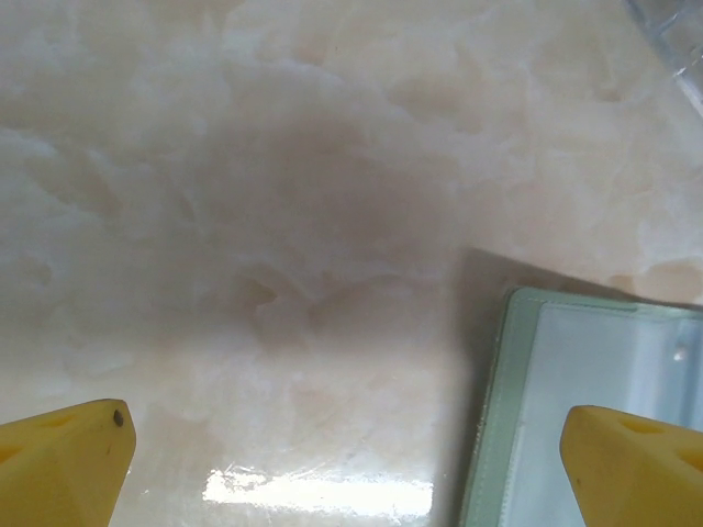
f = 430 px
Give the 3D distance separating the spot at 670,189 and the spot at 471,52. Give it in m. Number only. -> 0.092
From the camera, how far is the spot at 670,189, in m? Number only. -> 0.161
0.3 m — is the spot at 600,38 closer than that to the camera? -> yes
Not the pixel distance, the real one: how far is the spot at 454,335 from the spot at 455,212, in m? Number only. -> 0.043
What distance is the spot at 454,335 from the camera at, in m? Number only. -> 0.151
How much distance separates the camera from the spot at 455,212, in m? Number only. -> 0.150
